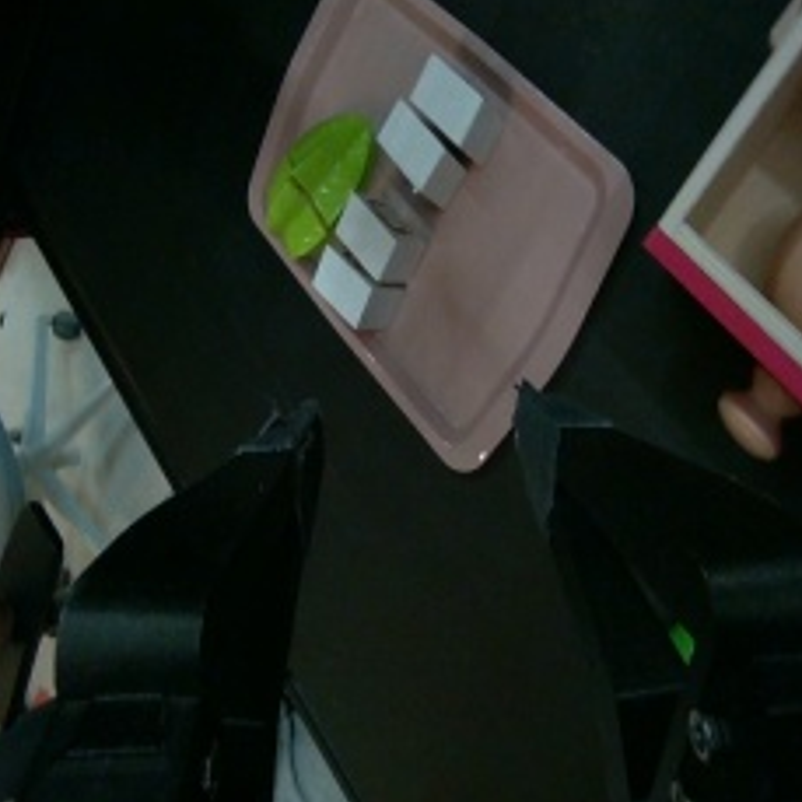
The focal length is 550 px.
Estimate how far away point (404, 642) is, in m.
0.366
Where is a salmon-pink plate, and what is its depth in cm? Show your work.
Position in the image: (520, 278)
Endpoints: (280, 91), (570, 344)
Apparent size = √((570 - 280)² + (344 - 91)²) = 385 px
True size ≈ 24.2 cm
Distance from the camera = focal length × true size / apparent size = 550 × 24.2 / 385 = 34.6 cm
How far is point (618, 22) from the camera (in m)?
0.298
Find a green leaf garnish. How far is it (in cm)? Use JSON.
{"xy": [320, 173], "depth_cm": 36.1}
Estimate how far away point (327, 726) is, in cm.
40.1
